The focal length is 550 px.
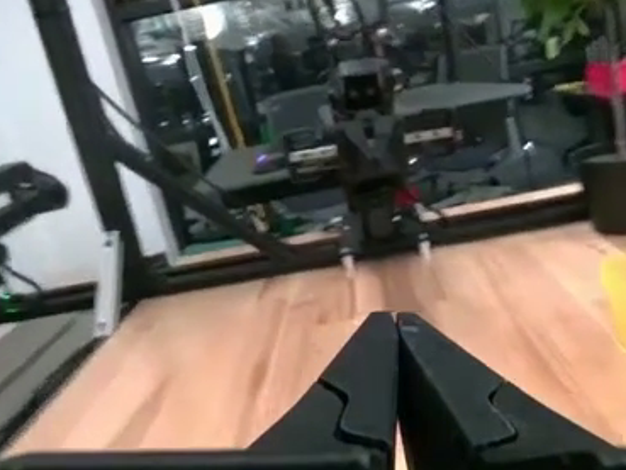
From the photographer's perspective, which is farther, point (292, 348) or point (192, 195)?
point (192, 195)

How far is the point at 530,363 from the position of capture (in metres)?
0.450

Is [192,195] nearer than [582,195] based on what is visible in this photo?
No

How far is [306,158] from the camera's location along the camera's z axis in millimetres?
588

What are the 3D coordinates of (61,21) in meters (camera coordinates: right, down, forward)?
(-0.321, -0.274, 0.723)

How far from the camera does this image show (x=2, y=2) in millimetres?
2352

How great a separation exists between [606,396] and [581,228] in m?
0.389

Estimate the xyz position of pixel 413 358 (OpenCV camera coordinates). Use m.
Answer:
(0.015, 0.019, 0.083)

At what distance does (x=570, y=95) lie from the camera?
2.883 m

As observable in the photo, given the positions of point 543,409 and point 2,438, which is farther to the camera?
point 2,438

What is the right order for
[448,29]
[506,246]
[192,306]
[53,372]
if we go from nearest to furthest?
[53,372] → [506,246] → [192,306] → [448,29]

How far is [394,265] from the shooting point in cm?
74.9

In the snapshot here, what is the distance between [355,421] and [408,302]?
57.4cm

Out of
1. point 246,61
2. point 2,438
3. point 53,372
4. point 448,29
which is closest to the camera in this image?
point 2,438

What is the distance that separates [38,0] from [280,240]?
45.7 cm

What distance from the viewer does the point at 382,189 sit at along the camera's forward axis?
2.488 ft

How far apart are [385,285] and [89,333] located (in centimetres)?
40.6

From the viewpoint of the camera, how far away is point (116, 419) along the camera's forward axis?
52.0cm

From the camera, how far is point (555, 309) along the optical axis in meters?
0.526

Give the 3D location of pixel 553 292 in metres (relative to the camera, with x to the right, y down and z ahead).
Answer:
(0.254, 0.061, 0.562)

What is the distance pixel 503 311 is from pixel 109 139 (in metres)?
0.571

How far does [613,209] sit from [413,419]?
695 mm

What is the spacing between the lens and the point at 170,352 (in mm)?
640
